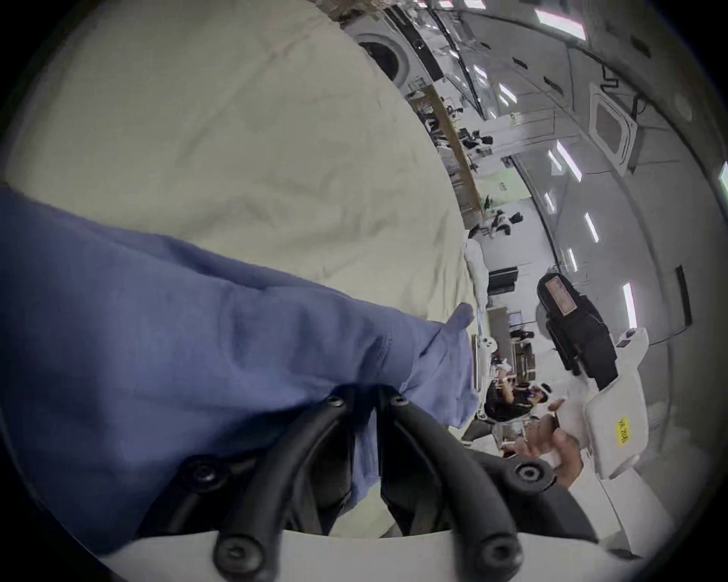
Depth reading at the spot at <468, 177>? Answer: 164.6 centimetres
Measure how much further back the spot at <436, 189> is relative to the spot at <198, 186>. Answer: 40.0 centimetres
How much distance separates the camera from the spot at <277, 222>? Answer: 9.8 centimetres
